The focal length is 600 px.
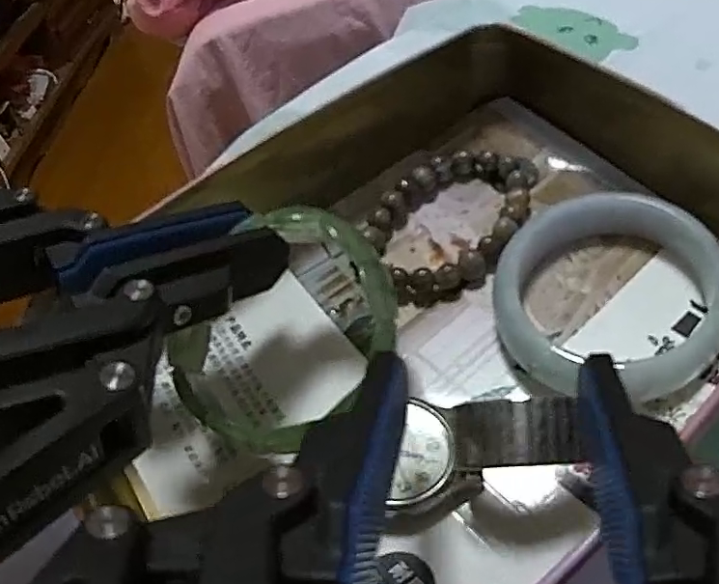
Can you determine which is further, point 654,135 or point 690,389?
point 654,135

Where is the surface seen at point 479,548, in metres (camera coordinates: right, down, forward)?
(0.027, 0.066, 0.138)

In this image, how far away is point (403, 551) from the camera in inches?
5.64

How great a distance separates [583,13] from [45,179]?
1.64 metres

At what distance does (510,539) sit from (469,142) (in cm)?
14.9

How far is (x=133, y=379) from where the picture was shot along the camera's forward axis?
10.3 centimetres

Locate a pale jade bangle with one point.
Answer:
(617, 214)

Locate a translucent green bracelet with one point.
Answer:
[352,252]

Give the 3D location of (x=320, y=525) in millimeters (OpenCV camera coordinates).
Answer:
(-6, 31, 75)

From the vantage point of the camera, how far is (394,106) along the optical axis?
8.04 inches

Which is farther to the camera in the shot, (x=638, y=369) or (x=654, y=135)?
(x=654, y=135)

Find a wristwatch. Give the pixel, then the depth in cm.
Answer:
[428,455], 15.7 cm

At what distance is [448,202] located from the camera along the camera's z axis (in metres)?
0.21

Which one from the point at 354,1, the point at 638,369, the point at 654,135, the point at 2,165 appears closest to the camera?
the point at 638,369

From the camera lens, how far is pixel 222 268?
144 mm

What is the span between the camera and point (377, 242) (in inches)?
7.93

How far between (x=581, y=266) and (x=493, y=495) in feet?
0.26

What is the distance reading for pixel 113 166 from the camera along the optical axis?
145.0 cm

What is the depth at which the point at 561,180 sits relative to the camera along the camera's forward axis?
0.20 meters

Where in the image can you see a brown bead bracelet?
[461,166]

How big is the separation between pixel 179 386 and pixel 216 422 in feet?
0.05

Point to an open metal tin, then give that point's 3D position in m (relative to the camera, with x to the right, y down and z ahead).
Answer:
(655, 122), at (0.092, -0.053, 0.163)
